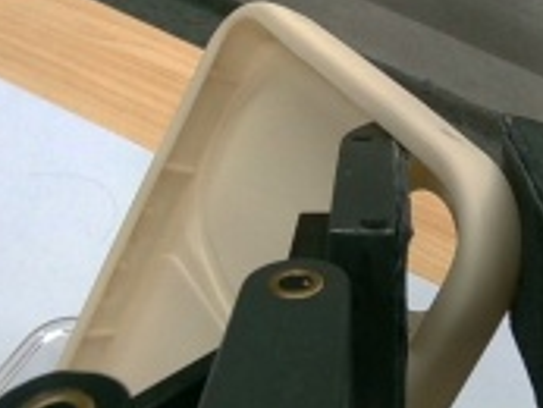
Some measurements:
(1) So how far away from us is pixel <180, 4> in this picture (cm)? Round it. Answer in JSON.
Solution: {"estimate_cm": 144}
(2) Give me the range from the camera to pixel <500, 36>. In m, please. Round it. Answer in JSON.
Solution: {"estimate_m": 1.56}
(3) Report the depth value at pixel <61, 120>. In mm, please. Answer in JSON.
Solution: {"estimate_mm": 312}
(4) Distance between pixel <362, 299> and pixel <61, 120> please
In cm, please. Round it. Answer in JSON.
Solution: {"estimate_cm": 26}
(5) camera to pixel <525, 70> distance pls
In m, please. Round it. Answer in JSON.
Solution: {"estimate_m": 1.49}
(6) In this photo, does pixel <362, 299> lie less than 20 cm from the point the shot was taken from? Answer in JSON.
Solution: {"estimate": true}
